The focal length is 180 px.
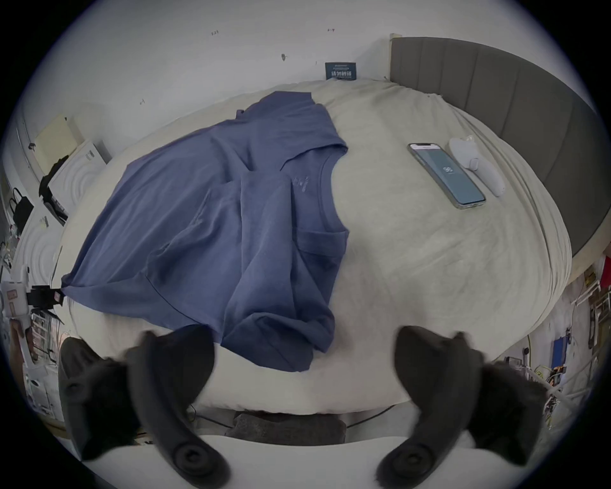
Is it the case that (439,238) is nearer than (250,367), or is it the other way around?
(250,367)

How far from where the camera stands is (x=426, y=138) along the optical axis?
25.9 cm

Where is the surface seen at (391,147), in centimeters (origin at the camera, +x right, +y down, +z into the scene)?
(14.0, -15.8, 24.6)

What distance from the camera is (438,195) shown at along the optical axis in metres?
0.187

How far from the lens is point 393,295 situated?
13.3 cm

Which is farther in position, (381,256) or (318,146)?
(318,146)

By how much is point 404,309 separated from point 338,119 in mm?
354

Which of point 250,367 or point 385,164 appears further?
point 385,164

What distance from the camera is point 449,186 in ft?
0.620

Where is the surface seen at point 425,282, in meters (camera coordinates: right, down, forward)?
(0.104, 0.033, 0.133)

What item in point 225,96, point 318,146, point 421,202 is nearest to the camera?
point 421,202

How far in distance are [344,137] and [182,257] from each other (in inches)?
11.94

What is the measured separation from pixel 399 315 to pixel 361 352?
0.136 feet

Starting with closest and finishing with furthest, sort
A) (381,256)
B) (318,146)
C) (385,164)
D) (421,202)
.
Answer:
(381,256), (421,202), (385,164), (318,146)

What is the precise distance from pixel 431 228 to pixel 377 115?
30.6cm

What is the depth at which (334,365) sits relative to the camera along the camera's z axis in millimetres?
113

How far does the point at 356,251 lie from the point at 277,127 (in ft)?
0.980

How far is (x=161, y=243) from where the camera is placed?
193mm

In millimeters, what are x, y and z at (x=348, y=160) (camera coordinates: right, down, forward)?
(60, -118, 234)

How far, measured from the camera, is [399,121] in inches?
11.61

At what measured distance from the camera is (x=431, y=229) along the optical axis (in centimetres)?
16.0

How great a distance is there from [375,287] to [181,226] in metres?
0.239

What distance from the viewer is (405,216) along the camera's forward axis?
0.173 meters
